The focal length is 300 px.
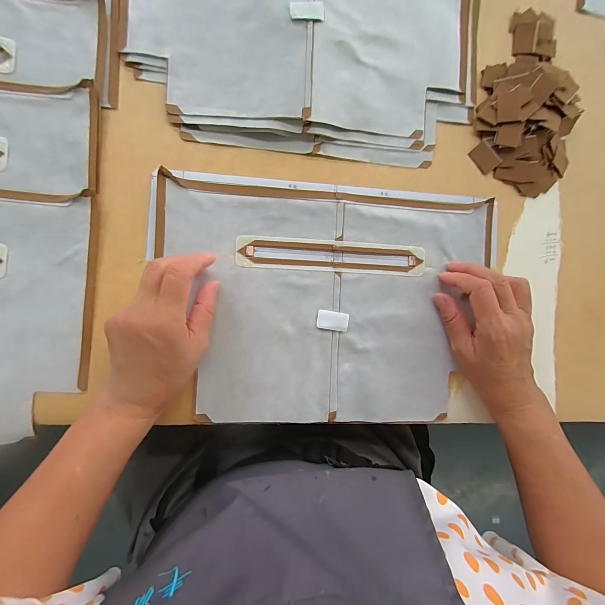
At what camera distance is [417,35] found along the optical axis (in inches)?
12.33

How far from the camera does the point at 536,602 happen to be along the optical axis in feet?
0.665

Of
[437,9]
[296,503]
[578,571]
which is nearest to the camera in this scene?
[296,503]

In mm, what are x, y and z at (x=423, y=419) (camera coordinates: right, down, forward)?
(130, 125, 327)

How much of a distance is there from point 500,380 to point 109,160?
43.2 cm

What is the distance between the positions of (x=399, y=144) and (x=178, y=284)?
10.54 inches

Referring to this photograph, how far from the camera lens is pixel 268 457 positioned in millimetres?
336

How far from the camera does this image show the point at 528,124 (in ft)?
1.055

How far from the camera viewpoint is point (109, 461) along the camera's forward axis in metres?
0.242

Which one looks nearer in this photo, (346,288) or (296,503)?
(296,503)

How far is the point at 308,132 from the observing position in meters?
0.309

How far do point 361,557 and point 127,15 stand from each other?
49.4 centimetres

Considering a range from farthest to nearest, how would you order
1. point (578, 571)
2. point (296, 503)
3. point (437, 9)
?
point (437, 9) > point (578, 571) > point (296, 503)

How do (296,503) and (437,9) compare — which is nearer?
(296,503)

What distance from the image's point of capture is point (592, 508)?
280 mm

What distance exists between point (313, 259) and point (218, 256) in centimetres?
9.7

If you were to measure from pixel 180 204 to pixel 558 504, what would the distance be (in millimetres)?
456

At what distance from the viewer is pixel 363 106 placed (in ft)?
1.024

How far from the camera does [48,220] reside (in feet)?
0.930

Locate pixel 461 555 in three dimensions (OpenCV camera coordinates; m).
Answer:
(0.107, 0.170, 0.205)

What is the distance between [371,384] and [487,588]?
16.5 cm

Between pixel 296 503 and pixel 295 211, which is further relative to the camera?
pixel 295 211

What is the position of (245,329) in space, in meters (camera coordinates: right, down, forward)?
(-0.058, 0.027, 0.309)
